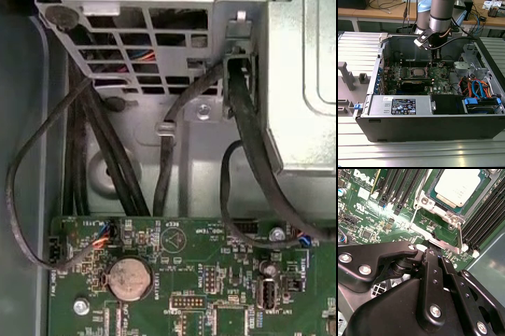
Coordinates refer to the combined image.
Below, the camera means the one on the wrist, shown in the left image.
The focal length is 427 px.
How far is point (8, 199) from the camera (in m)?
0.167
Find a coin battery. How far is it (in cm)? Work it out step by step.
Pixel: (127, 278)
Edges: (114, 263), (145, 295)
Size in the image = √((145 - 114)² + (295 - 263)²) = 45 px
True size ≈ 2.1 cm
Depth = focal length × true size / size in the image = 427 × 2.1 / 45 = 19.9 cm
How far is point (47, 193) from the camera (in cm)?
20.6
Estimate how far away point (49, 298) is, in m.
0.207
